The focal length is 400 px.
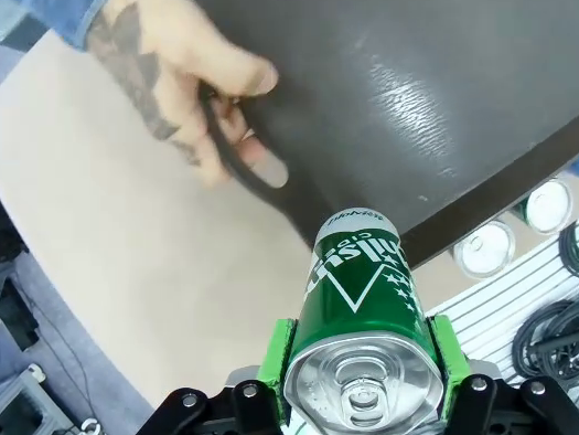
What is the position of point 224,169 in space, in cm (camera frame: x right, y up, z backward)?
(-4.4, 3.2, -26.6)

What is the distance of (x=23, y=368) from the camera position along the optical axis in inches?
69.00

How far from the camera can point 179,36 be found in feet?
0.624

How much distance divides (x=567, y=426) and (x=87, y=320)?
61.8 cm

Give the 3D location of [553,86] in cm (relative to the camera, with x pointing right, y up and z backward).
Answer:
(21.0, 10.5, -25.9)

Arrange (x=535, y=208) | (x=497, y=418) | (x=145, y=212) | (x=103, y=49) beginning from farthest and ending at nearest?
(x=145, y=212) → (x=535, y=208) → (x=103, y=49) → (x=497, y=418)

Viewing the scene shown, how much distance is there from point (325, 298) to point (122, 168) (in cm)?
41.8

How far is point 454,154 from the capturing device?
0.935 feet

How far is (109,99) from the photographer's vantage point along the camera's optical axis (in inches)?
17.68

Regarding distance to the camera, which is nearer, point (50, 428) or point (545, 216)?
point (545, 216)

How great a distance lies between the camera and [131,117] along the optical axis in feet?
1.489

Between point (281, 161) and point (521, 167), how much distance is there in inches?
7.37

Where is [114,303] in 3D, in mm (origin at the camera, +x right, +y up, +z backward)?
(-254, -123, -533)

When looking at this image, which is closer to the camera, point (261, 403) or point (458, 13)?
point (261, 403)

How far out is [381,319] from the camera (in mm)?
110

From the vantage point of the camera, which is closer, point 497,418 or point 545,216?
point 497,418

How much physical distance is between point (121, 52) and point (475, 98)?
248 millimetres

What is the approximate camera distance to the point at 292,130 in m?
0.290

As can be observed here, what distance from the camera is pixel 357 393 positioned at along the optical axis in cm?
10.6

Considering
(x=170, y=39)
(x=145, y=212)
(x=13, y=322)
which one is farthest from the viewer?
(x=13, y=322)

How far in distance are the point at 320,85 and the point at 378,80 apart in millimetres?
43

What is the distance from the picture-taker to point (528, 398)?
8.7 cm

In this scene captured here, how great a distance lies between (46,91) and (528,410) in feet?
1.903
